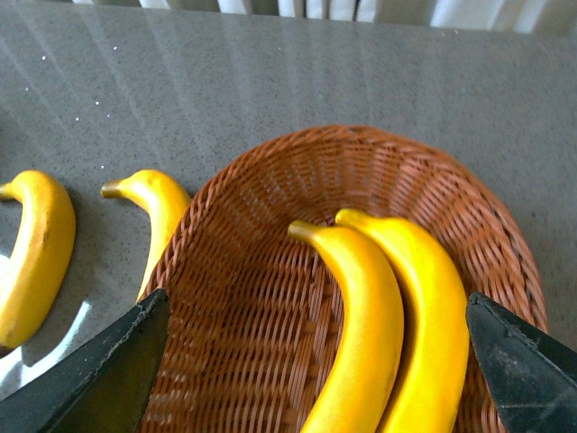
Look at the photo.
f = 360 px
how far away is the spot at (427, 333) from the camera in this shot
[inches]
8.6
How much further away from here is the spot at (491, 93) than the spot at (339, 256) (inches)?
5.7
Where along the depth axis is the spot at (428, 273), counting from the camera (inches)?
9.2
